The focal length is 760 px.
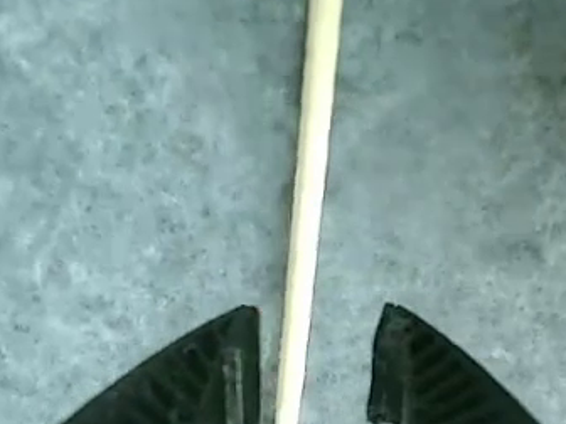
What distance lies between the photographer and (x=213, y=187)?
0.156m

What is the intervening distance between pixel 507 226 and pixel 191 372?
79 millimetres

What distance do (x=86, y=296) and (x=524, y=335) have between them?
0.097 metres

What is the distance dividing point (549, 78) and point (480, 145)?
0.018 meters

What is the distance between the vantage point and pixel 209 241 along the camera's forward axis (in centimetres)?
16.1

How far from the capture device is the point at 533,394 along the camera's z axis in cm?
17.4

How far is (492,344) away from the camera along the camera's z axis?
169 millimetres

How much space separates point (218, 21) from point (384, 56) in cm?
3.2

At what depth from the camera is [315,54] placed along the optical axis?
0.143m

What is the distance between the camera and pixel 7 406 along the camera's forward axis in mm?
179

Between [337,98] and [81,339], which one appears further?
[81,339]

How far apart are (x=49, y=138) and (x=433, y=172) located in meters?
0.078

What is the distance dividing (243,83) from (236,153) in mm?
15

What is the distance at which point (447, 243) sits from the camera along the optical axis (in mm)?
160

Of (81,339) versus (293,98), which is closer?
(293,98)

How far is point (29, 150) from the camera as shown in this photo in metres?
0.154

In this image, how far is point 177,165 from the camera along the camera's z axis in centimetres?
15.5

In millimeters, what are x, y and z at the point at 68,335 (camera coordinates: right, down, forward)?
(-48, 27, 172)

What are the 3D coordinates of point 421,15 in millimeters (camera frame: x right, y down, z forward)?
(26, -37, 141)

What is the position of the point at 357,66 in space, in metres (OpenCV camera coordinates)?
(0.014, -0.028, 0.145)

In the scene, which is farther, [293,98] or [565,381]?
[565,381]
